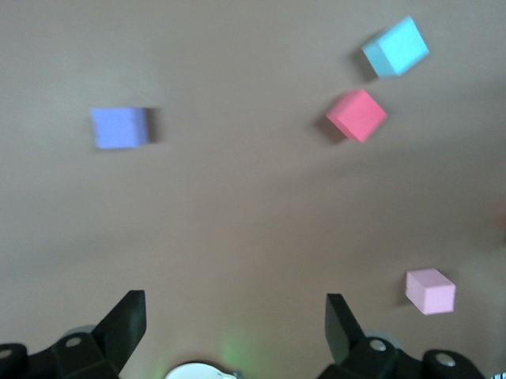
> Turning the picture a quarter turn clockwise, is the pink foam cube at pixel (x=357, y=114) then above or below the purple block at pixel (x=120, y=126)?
below
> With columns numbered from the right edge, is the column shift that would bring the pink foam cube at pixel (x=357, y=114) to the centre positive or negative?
positive
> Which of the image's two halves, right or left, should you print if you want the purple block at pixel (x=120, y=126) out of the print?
right
